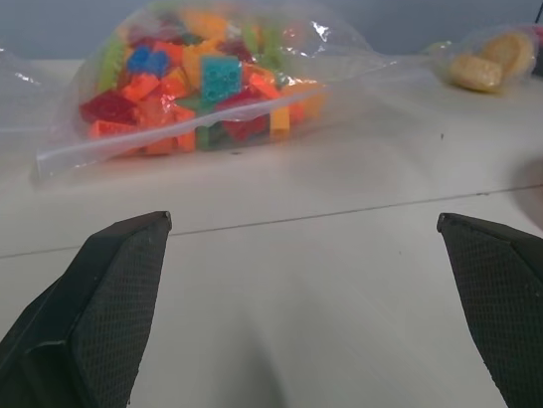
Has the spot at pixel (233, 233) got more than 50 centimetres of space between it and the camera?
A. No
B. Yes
A

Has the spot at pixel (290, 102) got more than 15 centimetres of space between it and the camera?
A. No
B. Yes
B

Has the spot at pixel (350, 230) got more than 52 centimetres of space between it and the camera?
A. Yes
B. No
B

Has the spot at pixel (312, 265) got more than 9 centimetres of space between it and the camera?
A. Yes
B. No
A

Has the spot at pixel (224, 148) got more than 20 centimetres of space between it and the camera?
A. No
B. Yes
B

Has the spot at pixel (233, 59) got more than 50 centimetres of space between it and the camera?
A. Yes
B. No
B

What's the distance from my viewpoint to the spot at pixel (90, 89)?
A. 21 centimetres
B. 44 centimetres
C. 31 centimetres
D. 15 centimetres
C

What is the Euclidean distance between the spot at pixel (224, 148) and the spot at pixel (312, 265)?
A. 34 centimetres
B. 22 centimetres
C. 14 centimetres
C

